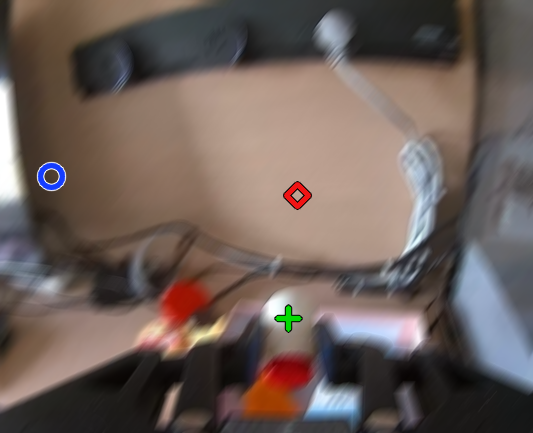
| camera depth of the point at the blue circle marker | 18 in |
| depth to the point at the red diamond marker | 16 in |
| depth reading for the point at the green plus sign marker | 5 in |
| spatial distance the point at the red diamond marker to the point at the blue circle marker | 16 in |
